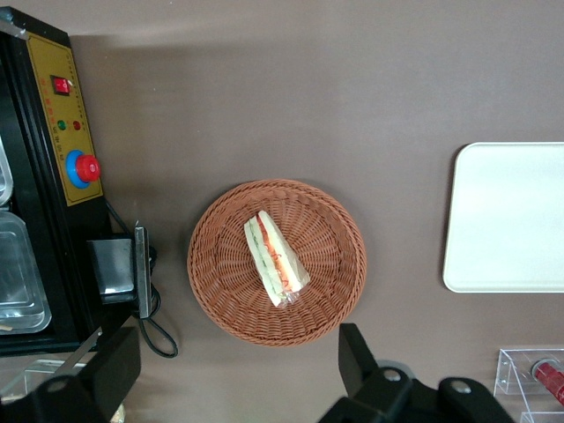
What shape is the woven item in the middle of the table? Round
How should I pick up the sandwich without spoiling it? Grip it gently around the middle so the bread and filling don't get squashed.
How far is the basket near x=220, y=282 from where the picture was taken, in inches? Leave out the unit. 23.9
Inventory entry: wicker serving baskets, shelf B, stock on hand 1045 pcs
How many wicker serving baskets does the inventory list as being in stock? 1045 pcs
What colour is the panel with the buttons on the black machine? The panel is yellow.
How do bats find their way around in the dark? Many bats use echolocation, making high-pitched calls and listening for the echoes.
